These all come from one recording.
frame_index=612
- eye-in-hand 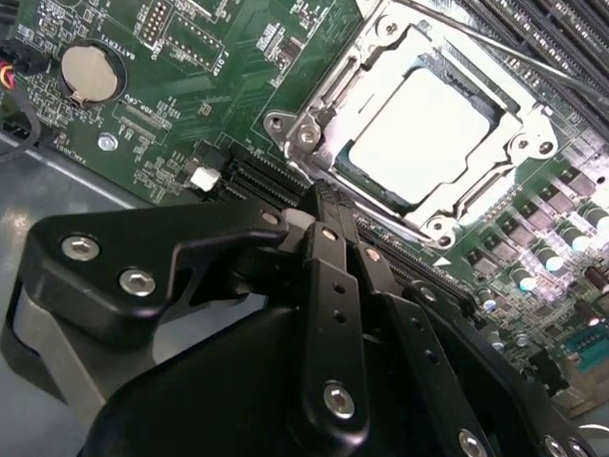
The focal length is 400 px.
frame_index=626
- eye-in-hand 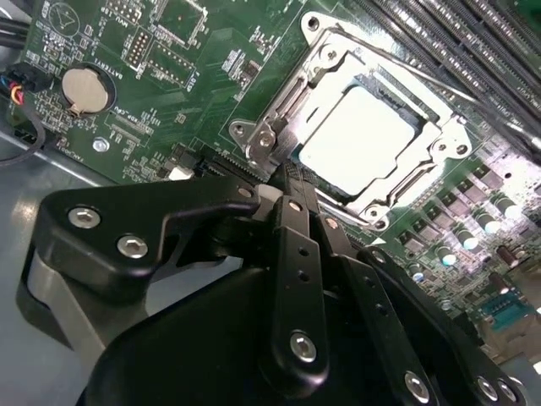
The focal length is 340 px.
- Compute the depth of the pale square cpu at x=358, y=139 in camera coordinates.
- around 0.154 m
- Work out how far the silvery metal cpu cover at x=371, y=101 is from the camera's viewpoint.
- around 0.144 m
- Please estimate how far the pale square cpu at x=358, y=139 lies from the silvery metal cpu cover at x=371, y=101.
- around 0.018 m
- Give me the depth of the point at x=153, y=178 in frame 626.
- around 0.176 m
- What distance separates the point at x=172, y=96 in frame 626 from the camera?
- around 0.153 m
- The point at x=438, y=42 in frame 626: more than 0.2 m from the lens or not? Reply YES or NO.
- NO
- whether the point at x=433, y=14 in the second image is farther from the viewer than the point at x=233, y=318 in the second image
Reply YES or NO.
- YES
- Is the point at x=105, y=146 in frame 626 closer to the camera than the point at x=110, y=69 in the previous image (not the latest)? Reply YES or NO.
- NO
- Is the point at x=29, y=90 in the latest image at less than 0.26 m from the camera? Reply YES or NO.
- YES
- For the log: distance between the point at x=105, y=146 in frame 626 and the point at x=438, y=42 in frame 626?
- around 0.158 m
